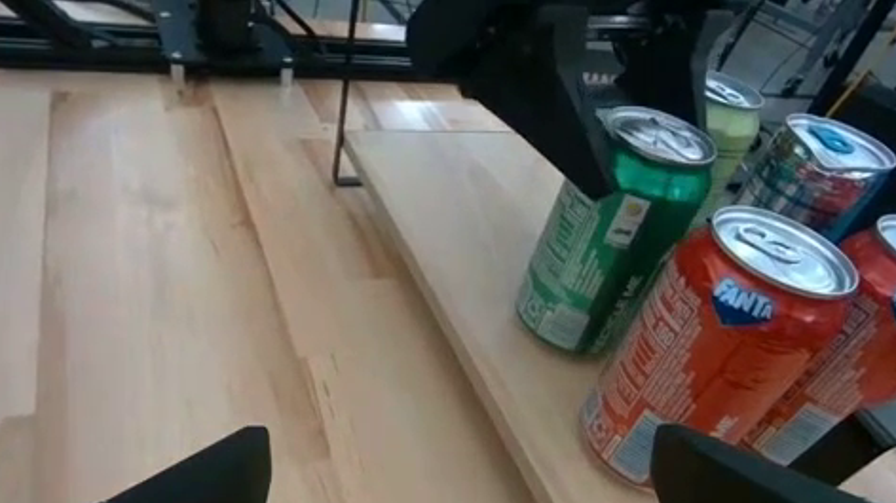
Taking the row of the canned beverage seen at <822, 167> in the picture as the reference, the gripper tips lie below it.
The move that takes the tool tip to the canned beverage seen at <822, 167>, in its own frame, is 18.0 centimeters to the right, 3.2 centimeters up and 19.8 centimeters forward.
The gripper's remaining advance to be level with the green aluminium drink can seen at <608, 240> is 19.4 centimeters.
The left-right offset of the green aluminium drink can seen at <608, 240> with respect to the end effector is 8.2 centimeters to the right.
